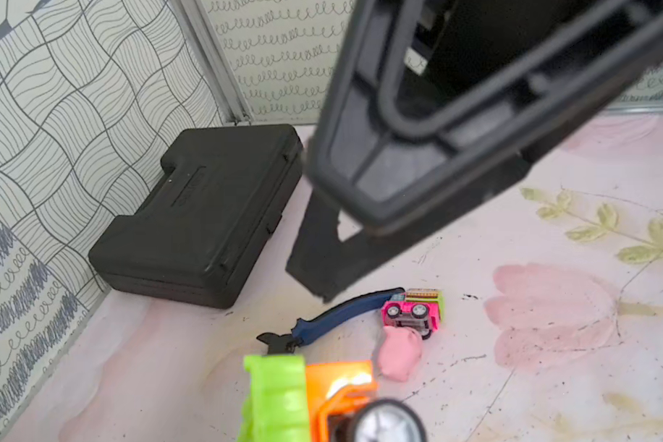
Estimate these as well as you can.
If a spotlight crossed the photo starting at the left edge, would it light the black case at pixel 182,252 after or before lighting the centre? Before
With the gripper at the image centre, which of its sides is more likely to bump the black case at pixel 182,252, right or left? Left
